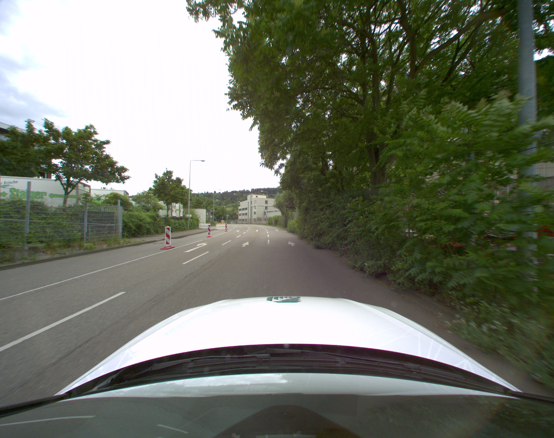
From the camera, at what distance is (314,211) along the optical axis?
13.4 m

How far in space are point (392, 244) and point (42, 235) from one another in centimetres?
1346

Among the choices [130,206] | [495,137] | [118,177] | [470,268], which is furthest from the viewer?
[130,206]

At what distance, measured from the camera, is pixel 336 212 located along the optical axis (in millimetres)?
8181

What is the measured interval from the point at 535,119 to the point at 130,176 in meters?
19.5

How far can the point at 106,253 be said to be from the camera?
10733mm

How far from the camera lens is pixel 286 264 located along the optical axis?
24.1 ft

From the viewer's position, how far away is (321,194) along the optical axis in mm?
10988

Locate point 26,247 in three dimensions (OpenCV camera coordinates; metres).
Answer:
(-10.17, 1.19, 8.29)

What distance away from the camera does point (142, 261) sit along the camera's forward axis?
8.36 metres

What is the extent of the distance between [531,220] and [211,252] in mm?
10364

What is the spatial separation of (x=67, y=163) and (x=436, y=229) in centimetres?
2019

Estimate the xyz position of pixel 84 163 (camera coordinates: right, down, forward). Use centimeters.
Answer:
(-1200, -327, 1268)

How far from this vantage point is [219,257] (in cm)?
901

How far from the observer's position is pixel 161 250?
451 inches

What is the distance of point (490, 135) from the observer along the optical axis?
298cm

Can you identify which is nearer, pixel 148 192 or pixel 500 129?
pixel 500 129

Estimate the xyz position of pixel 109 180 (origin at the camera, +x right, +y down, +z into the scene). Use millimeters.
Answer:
(-11483, -2448, 13903)

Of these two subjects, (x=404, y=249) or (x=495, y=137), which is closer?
(x=495, y=137)

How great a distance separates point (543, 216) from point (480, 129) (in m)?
1.26

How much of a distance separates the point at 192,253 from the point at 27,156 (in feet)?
40.1

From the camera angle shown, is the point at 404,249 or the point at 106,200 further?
the point at 106,200

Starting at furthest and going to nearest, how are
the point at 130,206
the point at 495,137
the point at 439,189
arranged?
1. the point at 130,206
2. the point at 439,189
3. the point at 495,137
